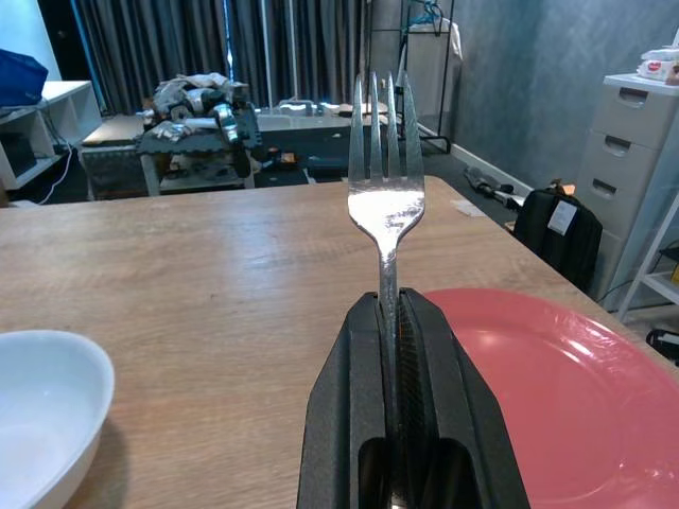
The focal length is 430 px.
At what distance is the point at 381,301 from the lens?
0.10 meters

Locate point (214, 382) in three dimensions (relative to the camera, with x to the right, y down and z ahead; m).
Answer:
(-0.084, 0.091, 0.287)

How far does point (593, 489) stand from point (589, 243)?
47.34 inches

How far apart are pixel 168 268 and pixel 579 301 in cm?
38.1

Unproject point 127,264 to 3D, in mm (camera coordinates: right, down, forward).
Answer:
(-216, 18, 437)

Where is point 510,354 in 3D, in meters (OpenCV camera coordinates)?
(0.122, 0.077, 0.304)

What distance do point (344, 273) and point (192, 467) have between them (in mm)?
225

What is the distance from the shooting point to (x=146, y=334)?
1.099 ft

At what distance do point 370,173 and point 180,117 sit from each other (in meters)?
1.96

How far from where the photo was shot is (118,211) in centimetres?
55.7

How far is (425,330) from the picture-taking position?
85 mm

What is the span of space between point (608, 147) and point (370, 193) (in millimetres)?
1400

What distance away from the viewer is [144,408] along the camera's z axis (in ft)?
0.87

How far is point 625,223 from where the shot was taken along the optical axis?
3.979 ft

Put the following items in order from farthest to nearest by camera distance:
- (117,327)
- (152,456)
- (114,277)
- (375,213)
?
(114,277) > (117,327) > (152,456) > (375,213)

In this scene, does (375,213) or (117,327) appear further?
(117,327)

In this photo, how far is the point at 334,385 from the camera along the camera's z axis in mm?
74

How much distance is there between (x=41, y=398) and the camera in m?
0.26

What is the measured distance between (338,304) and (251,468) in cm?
16.2

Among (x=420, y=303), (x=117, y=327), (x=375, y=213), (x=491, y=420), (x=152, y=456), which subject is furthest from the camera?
(x=117, y=327)

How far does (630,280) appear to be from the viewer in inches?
50.30

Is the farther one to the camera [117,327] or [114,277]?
[114,277]
